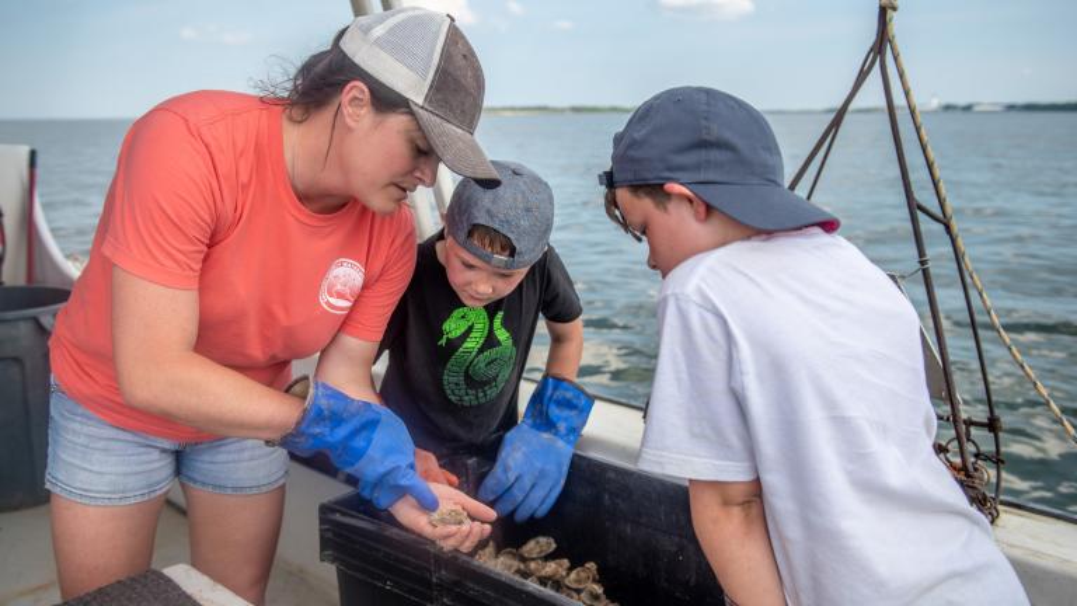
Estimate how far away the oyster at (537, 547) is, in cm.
177.6
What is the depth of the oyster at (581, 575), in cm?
167.0
